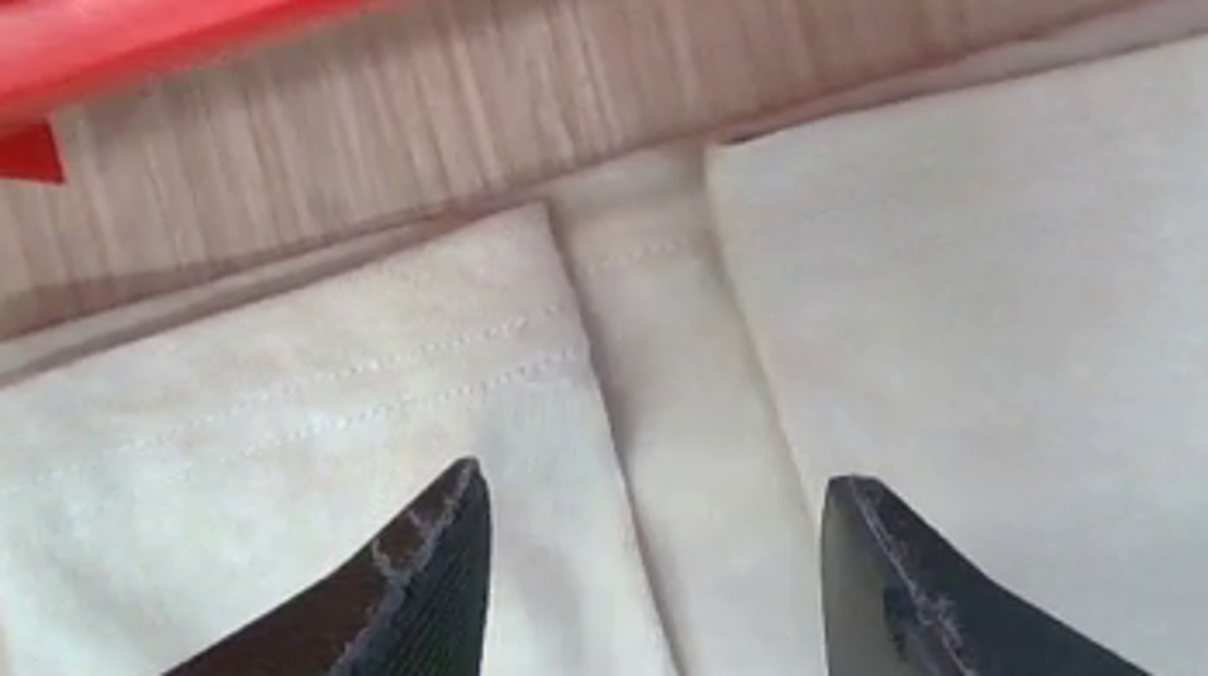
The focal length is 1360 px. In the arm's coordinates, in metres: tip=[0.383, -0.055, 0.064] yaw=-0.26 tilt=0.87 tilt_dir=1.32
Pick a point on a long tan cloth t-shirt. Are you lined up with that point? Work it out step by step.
Long tan cloth t-shirt: pixel (1175, 312)
Where the gripper would land if lowered straight down: (671, 471)
Error right in the image ≈ 0.075 m
Error up in the image ≈ 0.024 m
Image right, in the arm's axes = (cos(yaw), sin(yaw)) = (cos(-0.26), sin(-0.26)) = (0.966, -0.257)
Image up, in the arm's axes = (-sin(yaw), cos(yaw)) = (0.257, 0.966)
Move = error right × image right + error up × image up = 0.075 × (0.966, -0.257) + 0.024 × (0.257, 0.966) = (0.079, 0.004) m
Target = tip + move = (0.383, -0.055) + (0.079, 0.004) = (0.462, -0.051) m
Distance to move = √(0.079² + 0.004²) = 0.079 m
Lined up (within 0.02 m)? 0.079 ≥ 0.02, so no
